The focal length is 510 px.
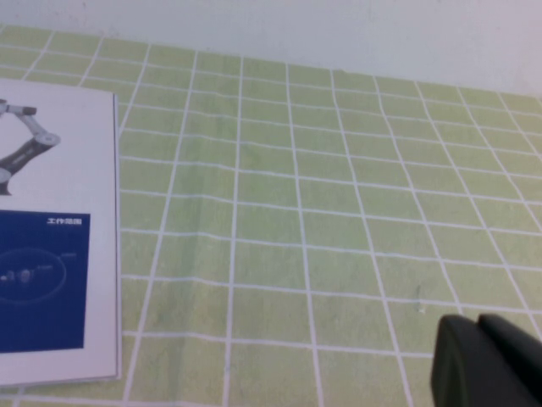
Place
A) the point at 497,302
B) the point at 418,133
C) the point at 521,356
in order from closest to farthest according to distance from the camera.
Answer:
the point at 521,356, the point at 497,302, the point at 418,133

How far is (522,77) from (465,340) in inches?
23.94

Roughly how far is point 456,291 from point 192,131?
0.822ft

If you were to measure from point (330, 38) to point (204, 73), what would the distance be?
14.9 centimetres

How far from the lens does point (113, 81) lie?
488 mm

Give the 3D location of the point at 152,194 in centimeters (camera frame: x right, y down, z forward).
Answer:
(-8.6, -1.4, 37.3)

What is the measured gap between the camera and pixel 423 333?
12.61 inches

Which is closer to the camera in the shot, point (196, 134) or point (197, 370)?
point (197, 370)

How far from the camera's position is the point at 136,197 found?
367 millimetres

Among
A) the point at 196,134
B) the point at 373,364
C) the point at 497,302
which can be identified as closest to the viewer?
the point at 373,364

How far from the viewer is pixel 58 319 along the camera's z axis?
27.0 centimetres

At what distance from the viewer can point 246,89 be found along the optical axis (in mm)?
524

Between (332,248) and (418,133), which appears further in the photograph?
(418,133)

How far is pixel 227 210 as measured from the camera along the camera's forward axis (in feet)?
1.227

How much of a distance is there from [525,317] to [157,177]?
0.911 ft

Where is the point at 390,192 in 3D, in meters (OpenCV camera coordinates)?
(0.101, -0.018, 0.431)

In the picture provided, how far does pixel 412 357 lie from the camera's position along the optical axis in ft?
1.001

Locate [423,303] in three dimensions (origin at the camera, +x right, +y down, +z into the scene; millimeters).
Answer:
(101, 59, 340)

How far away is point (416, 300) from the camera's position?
341 millimetres

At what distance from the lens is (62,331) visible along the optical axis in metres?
0.267

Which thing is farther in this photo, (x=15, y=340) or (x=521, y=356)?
(x=15, y=340)

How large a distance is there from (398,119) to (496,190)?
12.6 centimetres

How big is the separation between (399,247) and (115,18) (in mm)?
387
